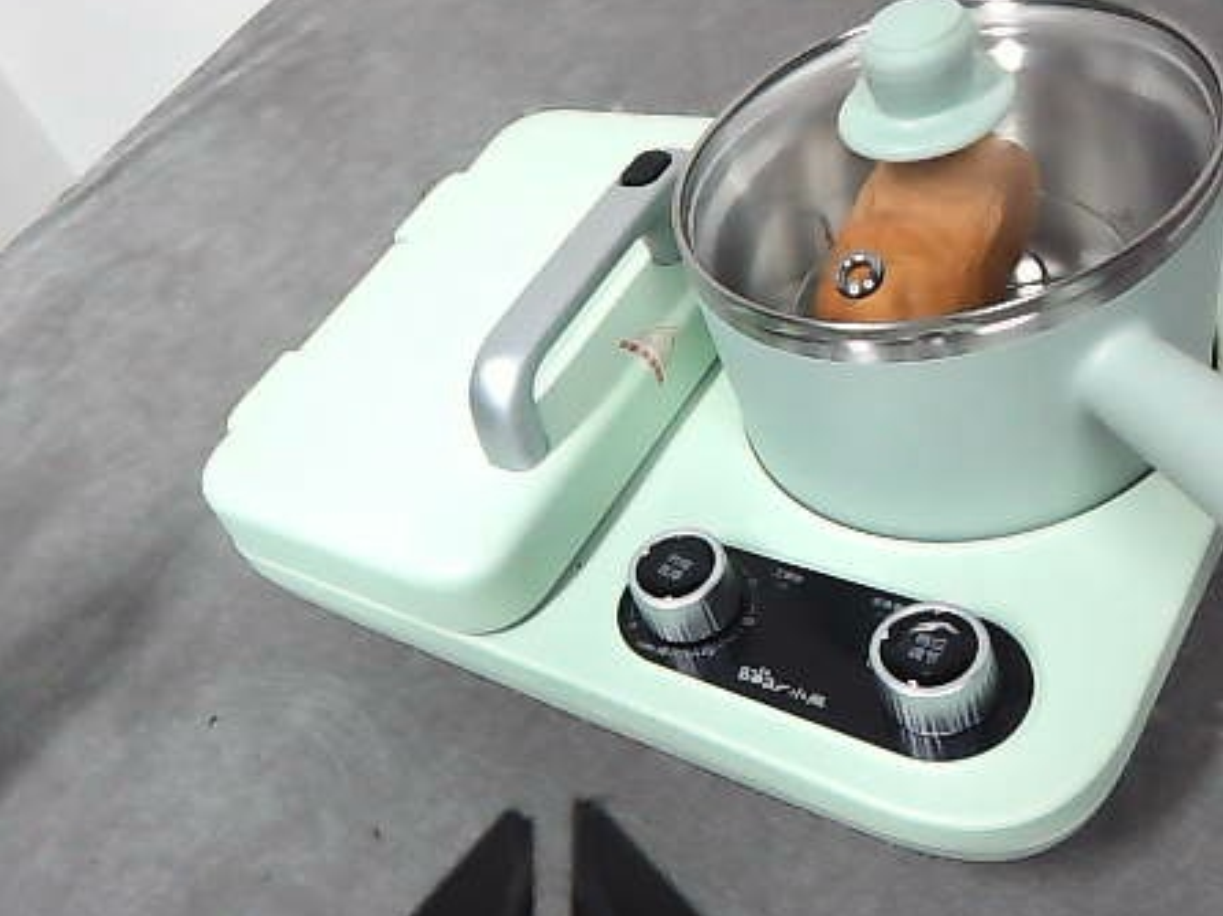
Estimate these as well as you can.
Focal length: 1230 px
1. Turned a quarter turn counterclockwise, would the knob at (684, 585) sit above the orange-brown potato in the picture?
no
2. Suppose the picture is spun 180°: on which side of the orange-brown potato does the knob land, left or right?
right
